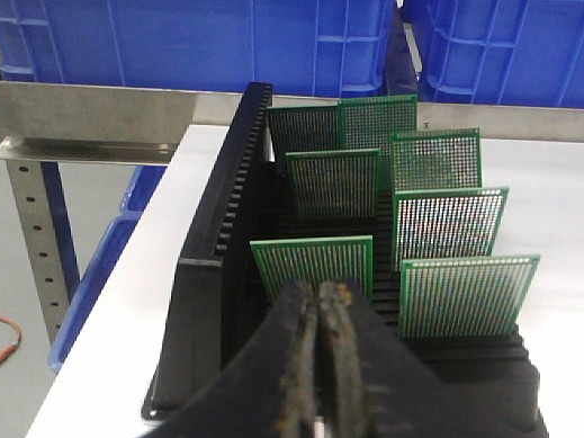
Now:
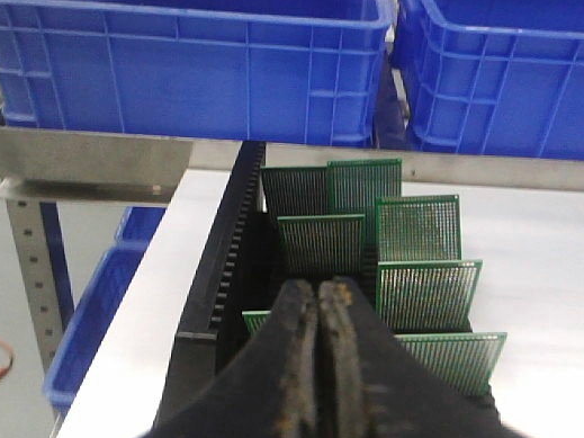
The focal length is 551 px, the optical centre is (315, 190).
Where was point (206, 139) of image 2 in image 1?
[210, 91]
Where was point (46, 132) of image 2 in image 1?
[44, 85]
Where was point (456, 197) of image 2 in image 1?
[476, 131]
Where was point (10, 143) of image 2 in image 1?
[7, 98]
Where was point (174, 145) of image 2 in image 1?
[177, 98]
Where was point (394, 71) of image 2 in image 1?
[405, 25]
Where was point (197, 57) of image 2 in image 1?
[198, 1]
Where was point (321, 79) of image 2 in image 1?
[329, 23]
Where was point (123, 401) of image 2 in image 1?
[125, 344]
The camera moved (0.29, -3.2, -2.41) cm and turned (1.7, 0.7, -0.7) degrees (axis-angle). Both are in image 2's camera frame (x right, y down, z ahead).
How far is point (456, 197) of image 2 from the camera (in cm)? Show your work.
Match in image 1: (476, 131)
Lens distortion: small
Without the rotation = (476, 131) rotated by (-1.7, -0.7, 0.7) degrees = (469, 150)
Shift in y = 150 − 197 = -47 px
Pixels from centre = 150 − 190 = -40 px
Depth = (focal length × move down − pixels from centre × move ahead) / shift = (551 × (-3.2) − (-40) × (-2.41)) / (-47) = (-1763.2 − 96.4) / (-47) = -1859.6 / (-47) = 39.6 cm
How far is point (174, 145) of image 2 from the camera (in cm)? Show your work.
Match in image 1: (177, 98)
Lens distortion: small
Without the rotation = (177, 98) rotated by (-1.7, -0.7, 0.7) degrees = (172, 113)
Shift in y = 113 − 145 = -32 px
Pixels from centre = 113 − 190 = -77 px
Depth = (focal length × move down − pixels from centre × move ahead) / shift = (551 × (-3.2) − (-77) × (-2.41)) / (-32) = (-1763.2 − 185.57) / (-32) = -1948.77 / (-32) = 60.9 cm
